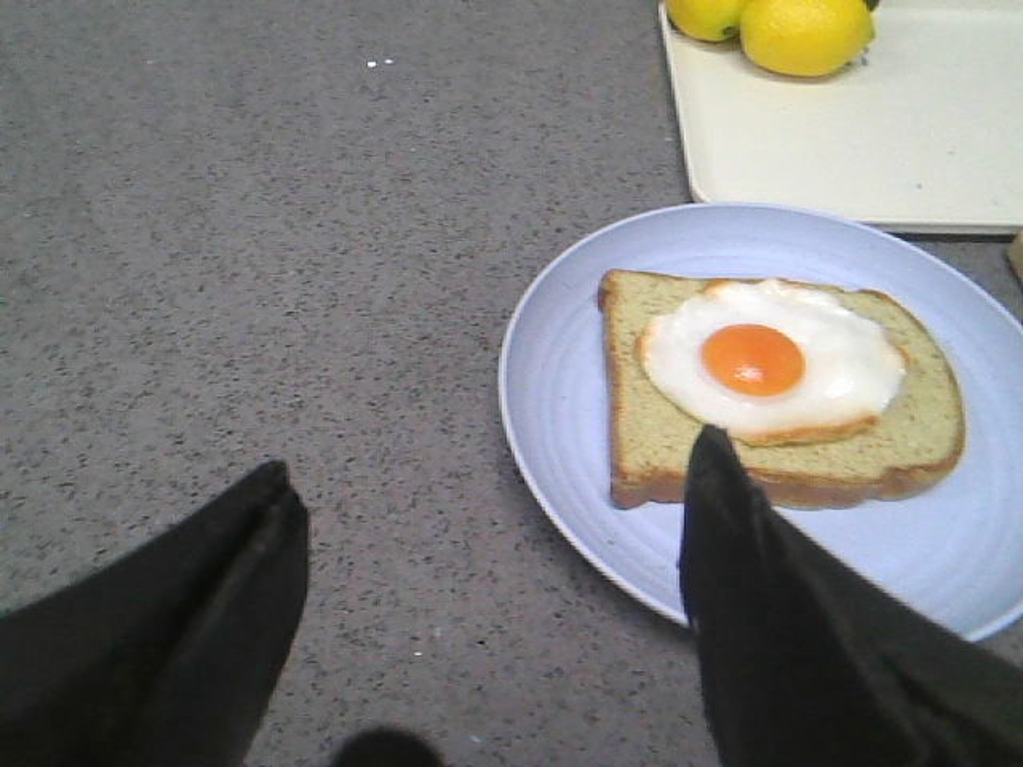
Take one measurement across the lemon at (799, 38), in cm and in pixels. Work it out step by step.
True size ≈ 7.9 cm
Endpoints: (742, 38), (871, 38)
Size in the image = 871 − 742 = 129 px
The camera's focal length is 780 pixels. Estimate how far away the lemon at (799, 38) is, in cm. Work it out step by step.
Distance = focal length × true size ÷ size in the image = 780 × 7.9 ÷ 129 = 47.8 cm
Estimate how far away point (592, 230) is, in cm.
42.1
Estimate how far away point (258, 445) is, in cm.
32.9
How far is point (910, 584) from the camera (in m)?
0.285
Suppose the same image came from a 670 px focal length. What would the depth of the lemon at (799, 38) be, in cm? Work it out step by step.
Distance = focal length × true size ÷ size in the image = 670 × 7.9 ÷ 129 = 41.0 cm
